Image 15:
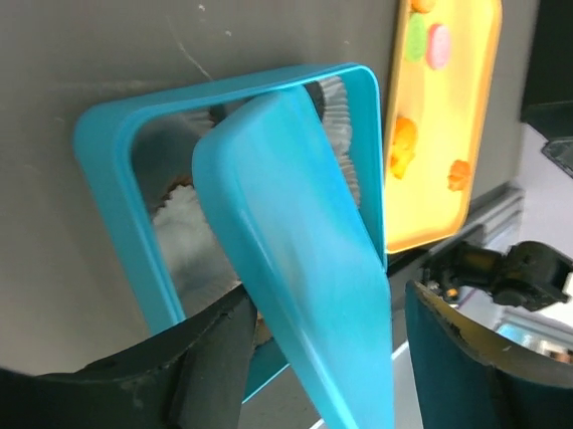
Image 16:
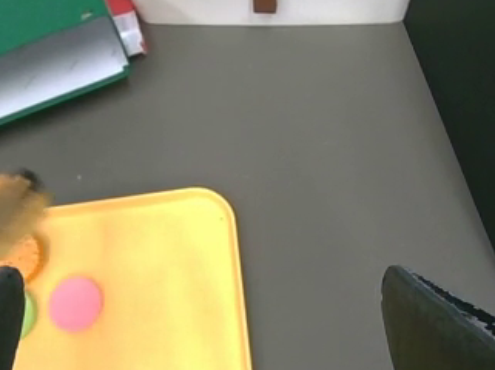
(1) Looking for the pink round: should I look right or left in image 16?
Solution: Left.
